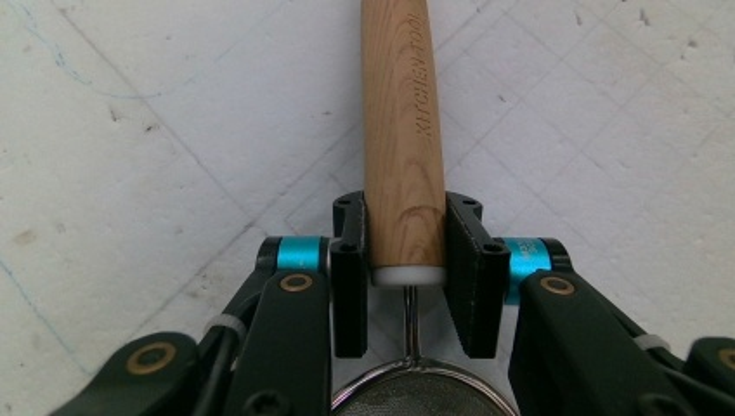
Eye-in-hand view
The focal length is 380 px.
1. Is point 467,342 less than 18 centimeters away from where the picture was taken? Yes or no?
Yes
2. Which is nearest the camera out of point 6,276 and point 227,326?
Point 227,326
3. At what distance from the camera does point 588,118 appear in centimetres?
About 11.6 centimeters
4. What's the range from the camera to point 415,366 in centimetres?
About 8.4 centimeters
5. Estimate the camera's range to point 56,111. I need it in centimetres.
About 12.5 centimeters
